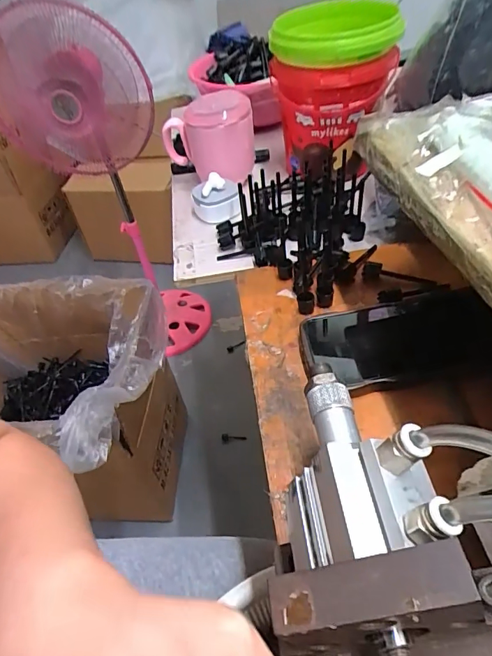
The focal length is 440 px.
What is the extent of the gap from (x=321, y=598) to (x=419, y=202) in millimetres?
215

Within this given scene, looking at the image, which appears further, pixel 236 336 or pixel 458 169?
pixel 236 336

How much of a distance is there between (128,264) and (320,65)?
4.585 ft

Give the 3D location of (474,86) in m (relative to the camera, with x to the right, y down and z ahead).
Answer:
(0.169, -0.178, 0.344)

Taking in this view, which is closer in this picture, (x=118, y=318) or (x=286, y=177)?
(x=286, y=177)

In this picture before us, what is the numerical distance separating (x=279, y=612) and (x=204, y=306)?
51.41 inches

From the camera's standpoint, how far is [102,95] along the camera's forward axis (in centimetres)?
100.0

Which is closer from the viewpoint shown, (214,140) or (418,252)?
(418,252)

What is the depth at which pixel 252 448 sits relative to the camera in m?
1.104

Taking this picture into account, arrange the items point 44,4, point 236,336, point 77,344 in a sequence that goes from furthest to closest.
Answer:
point 236,336
point 77,344
point 44,4

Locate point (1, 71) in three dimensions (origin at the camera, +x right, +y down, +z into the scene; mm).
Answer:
(-489, -509, 893)

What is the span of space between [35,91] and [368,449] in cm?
101.5

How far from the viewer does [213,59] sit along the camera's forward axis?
28.42 inches

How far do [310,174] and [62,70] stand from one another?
2.234 ft

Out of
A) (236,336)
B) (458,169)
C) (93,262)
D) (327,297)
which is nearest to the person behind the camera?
(458,169)

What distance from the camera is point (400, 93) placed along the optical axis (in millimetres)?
436

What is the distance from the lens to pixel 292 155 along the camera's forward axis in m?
0.549

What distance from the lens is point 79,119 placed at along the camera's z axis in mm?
916

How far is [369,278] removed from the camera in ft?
1.359

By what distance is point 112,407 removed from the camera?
0.662 meters

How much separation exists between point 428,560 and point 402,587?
0.013 meters

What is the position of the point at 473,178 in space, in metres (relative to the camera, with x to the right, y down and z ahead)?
(0.120, -0.078, 0.242)

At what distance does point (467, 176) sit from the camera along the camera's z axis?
24.6 centimetres
